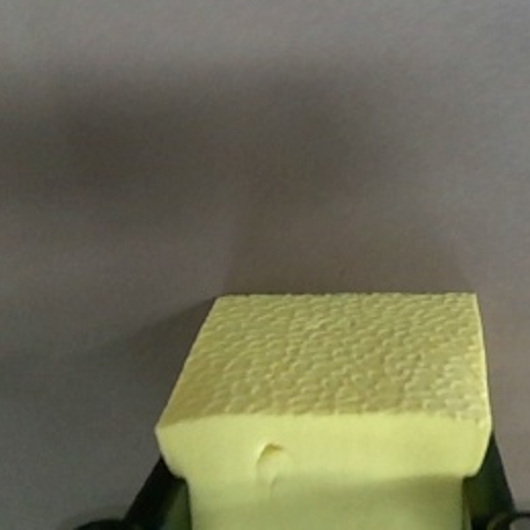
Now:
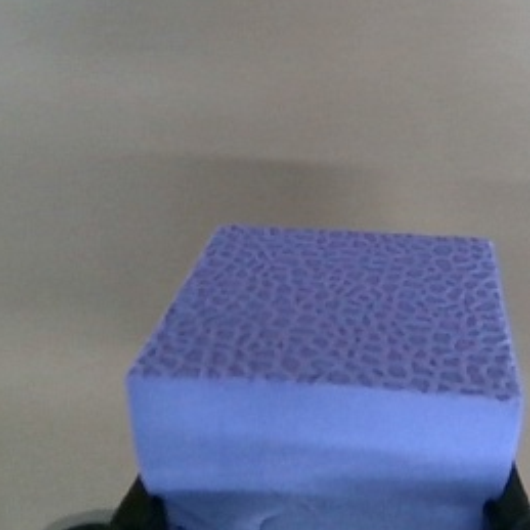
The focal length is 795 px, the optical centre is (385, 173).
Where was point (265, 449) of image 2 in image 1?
moved
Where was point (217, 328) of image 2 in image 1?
moved
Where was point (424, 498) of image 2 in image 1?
moved
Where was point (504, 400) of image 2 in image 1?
moved
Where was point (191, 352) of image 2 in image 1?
moved
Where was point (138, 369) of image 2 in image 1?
moved
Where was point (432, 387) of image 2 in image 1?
moved
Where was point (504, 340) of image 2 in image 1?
moved
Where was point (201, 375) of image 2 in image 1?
moved
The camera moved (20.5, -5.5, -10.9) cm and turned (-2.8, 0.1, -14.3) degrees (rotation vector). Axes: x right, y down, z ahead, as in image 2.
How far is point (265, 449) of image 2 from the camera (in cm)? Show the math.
In image 1: it moved, so can't triangulate
Depth by eye ≈ 11.9 cm
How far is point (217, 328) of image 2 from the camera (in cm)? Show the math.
In image 1: it moved, so can't triangulate
Depth by eye ≈ 13.1 cm
